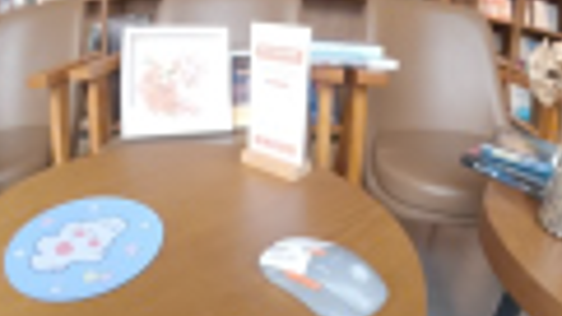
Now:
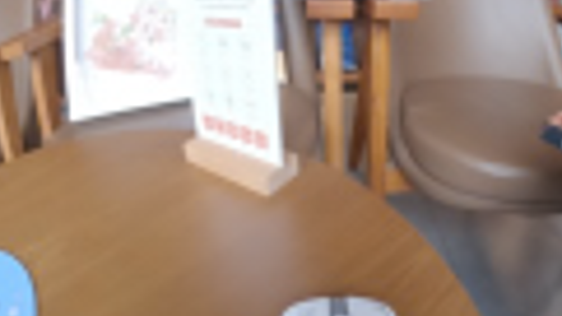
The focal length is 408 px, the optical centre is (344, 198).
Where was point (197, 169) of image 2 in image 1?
[247, 166]
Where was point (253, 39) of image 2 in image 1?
[292, 94]
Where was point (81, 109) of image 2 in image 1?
[130, 129]
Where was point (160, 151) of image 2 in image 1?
[219, 155]
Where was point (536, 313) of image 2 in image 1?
out of view
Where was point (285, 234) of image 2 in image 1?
[305, 197]
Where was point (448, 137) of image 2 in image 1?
[405, 169]
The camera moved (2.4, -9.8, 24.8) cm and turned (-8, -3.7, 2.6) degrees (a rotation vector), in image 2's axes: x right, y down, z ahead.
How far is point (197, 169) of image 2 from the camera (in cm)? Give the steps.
Same point in image 1: (247, 166)
Lens distortion: too large to triangulate
Estimated depth ≈ 35.0 cm
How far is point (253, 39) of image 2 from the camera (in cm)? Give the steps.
Same point in image 1: (292, 94)
Lens distortion: too large to triangulate
Estimated depth ≈ 26.8 cm
